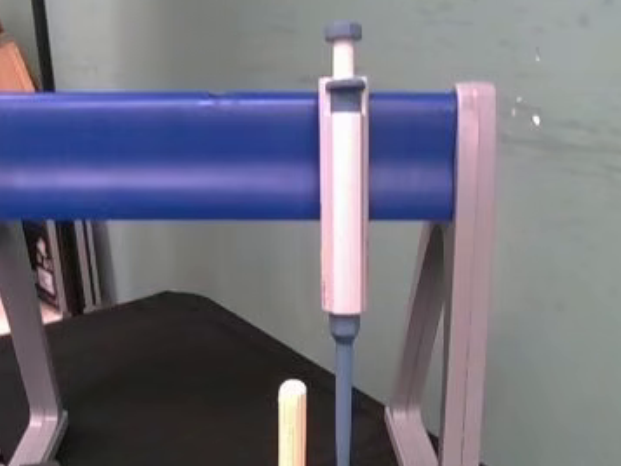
What's the distance to point 329,115 from the camera position (centimetres)?
Answer: approximately 35.0 cm
What's the distance to point 53,202 from the camera position (centimetres)?
Answer: approximately 36.3 cm
What's the distance to point 296,26 from the camera position (centimetres)?
Answer: approximately 95.8 cm
What's the distance to point 573,432 from the camera position (centimetres)?
Answer: approximately 76.2 cm
What's the distance to point 534,188 from the camera position (centimetres)?
Answer: approximately 73.8 cm
What's the distance to point 106,174 from the camera position (centimetres)?
Answer: approximately 36.4 cm
Where along the depth axis is point 378,425, counting from the camera (centimetres)?
Answer: approximately 54.4 cm
Report the point-to-point distance between point 106,174 and point 378,425. In centimetres, please.
Answer: approximately 30.6 cm
